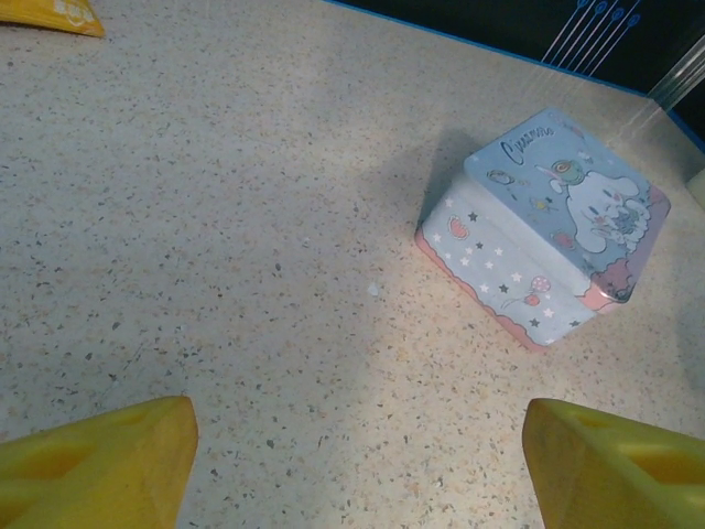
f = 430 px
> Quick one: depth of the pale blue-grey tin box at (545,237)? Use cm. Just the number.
25.4
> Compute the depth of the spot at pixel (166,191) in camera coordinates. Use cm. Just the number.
27.3
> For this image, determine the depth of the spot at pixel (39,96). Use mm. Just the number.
282
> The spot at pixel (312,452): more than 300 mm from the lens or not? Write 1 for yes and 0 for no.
0
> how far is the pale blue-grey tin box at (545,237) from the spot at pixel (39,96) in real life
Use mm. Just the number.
339
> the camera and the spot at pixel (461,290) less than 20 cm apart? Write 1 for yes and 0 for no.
0
